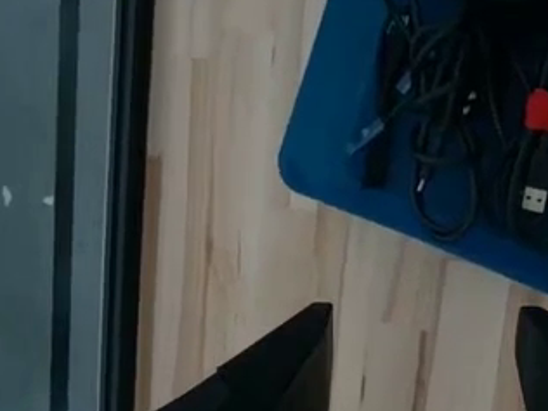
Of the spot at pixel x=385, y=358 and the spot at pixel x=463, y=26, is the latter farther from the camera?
no
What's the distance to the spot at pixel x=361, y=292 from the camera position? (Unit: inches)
approximately 15.3 in
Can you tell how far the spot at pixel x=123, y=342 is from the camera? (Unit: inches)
approximately 19.3 in
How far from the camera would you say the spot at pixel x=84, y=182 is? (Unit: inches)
approximately 69.3 in
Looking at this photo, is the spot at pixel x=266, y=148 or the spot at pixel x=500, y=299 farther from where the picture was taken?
the spot at pixel x=266, y=148
